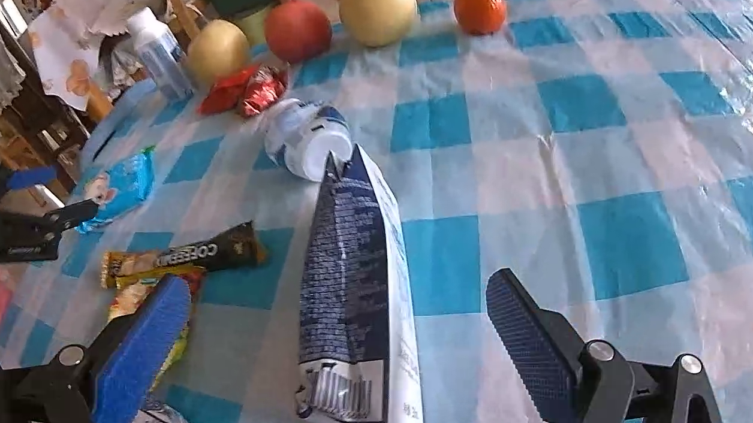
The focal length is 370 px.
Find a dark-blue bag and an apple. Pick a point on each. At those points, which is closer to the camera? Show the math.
Dark-blue bag: pixel (355, 303), depth ≈ 12.4 cm
Apple: pixel (296, 27), depth ≈ 36.9 cm
Comparison: 12.4 < 36.9
Closer: dark-blue bag
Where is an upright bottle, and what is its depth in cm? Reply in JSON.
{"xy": [159, 51], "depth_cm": 40.8}
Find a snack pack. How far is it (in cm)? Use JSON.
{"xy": [121, 186], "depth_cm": 31.2}
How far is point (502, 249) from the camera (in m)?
0.17
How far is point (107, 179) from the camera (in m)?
0.32
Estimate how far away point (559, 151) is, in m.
0.20
